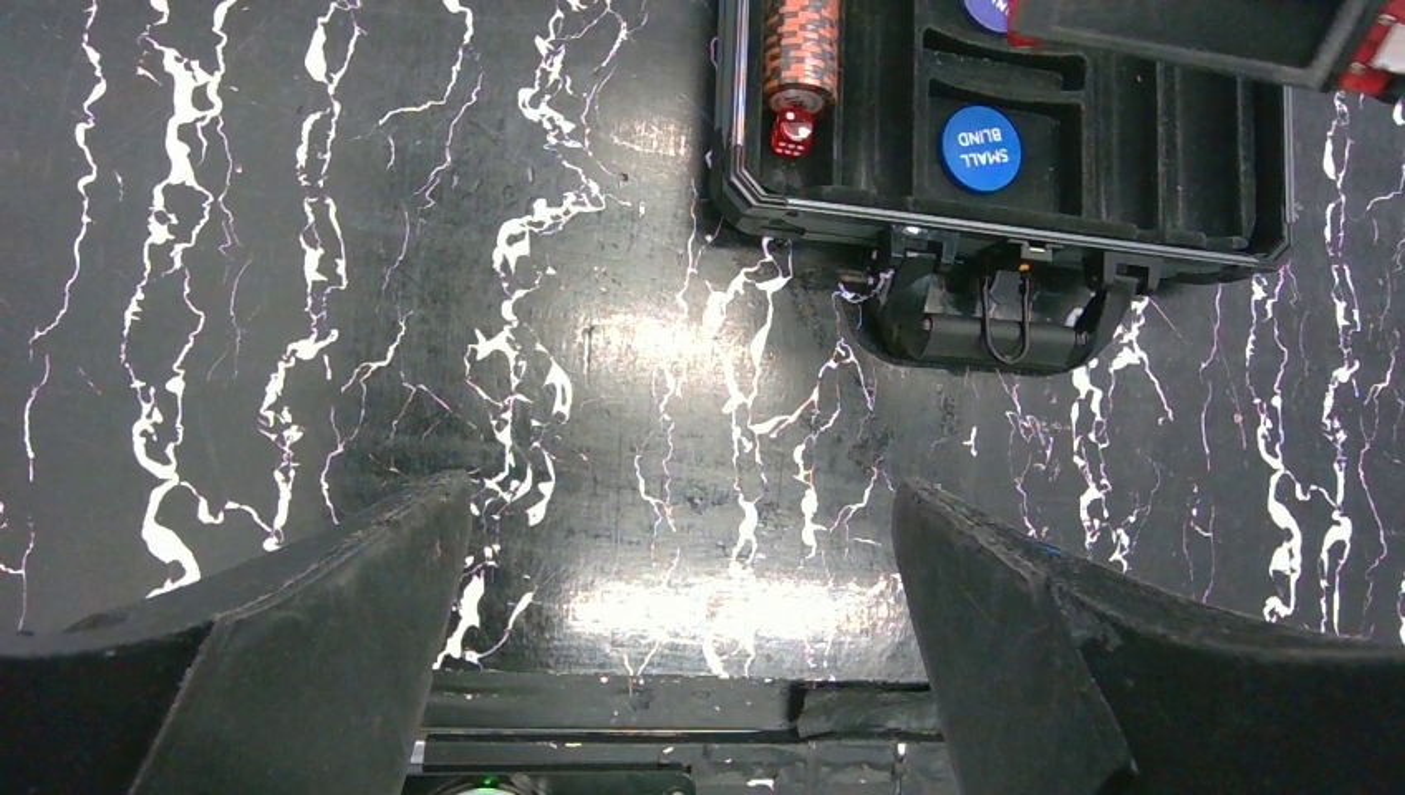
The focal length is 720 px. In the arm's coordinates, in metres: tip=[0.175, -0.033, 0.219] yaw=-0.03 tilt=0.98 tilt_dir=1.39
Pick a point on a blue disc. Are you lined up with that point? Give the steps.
Blue disc: pixel (983, 153)
Where the gripper would land if it went straight down: (592, 474)
Gap right in the image ≈ 0.211 m
Gap up in the image ≈ 0.175 m
Image right, in the arm's axes = (cos(yaw), sin(yaw)) = (cos(-0.03), sin(-0.03)) = (1.000, -0.030)
Image up, in the arm's axes = (-sin(yaw), cos(yaw)) = (0.030, 1.000)
Move = gap right × image right + gap up × image up = 0.211 × (1.000, -0.030) + 0.175 × (0.030, 1.000) = (0.216, 0.169) m
New position = tip + move = (0.175, -0.033) + (0.216, 0.169) = (0.391, 0.136) m
Length of the move = √(0.216² + 0.169²) = 0.274 m
Lined up (within 0.02 m)? 0.274 ≥ 0.02, so no
